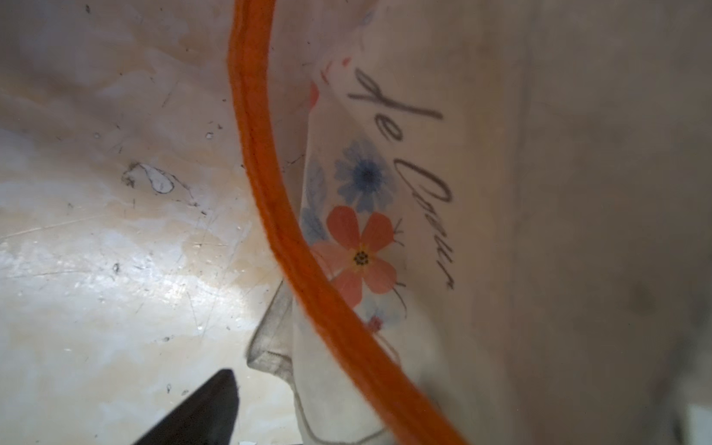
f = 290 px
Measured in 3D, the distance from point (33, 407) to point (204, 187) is 13.0 cm.
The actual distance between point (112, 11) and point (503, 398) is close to 19.9 cm.
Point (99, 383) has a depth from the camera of 16.6 cm.
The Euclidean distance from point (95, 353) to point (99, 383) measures 1.7 cm.
